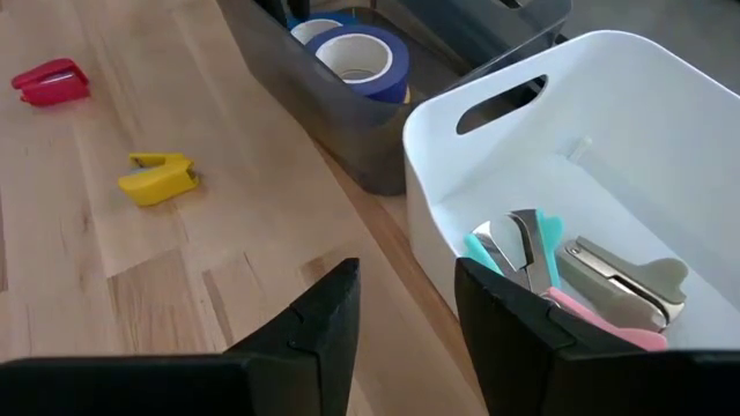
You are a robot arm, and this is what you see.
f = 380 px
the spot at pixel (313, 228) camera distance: 8.5 inches.
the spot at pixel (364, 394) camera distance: 6.7 inches.
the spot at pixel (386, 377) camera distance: 6.9 inches.
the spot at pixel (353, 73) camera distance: 9.1 inches.
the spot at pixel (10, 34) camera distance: 11.9 inches.
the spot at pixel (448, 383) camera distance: 6.8 inches.
